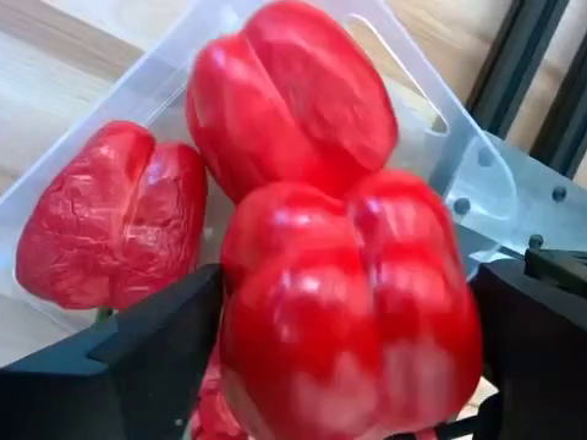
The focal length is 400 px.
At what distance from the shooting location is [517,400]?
0.289 ft

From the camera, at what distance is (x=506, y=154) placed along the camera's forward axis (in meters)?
0.207

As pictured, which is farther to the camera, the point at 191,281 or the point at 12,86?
the point at 12,86

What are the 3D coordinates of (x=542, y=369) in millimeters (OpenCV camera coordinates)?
(51, 31, 78)

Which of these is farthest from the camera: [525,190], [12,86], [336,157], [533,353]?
[525,190]

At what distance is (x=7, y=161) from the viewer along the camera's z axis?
0.189 meters

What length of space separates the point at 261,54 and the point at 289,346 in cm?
9.9

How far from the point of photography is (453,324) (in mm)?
83

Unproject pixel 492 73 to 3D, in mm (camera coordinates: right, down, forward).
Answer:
(110, -81, 213)

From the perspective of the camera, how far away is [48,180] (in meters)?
0.192

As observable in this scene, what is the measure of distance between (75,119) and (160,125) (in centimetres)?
3.8

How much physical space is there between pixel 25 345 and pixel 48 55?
0.140 meters

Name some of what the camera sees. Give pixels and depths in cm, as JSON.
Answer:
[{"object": "red pepper", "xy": [349, 324], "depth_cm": 8.0}]

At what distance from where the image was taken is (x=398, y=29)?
208mm

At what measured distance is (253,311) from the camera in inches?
3.32

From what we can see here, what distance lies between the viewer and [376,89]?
0.467 ft

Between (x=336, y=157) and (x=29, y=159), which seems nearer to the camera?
(x=336, y=157)

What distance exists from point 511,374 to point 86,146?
14.9cm
